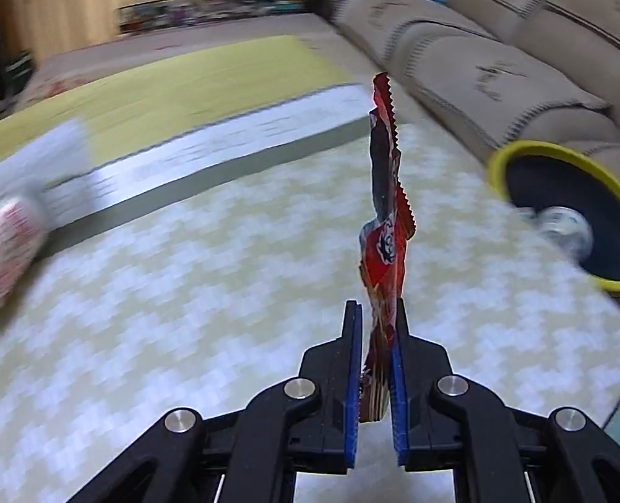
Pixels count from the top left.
(1) The spot at pixel (x=536, y=109) — depth? Answer in a sentence.
Solution: Its depth is about 898 millimetres.
(2) What is the depth value of the spot at pixel (x=87, y=75)? Tell me briefly.
Solution: Roughly 1590 millimetres from the viewpoint.
(3) What depth does the camera see the spot at pixel (x=391, y=489) at? Tell me briefly.
Solution: Looks like 142 millimetres.
(4) Tell me how much more distant the spot at pixel (x=103, y=27) is than the spot at pixel (x=257, y=173). Tell me briefly.
Solution: 1758 millimetres behind.
(5) What depth would a depth sensor at the camera report for the spot at pixel (x=245, y=74)? Answer in a sentence.
Solution: Its depth is about 336 millimetres.
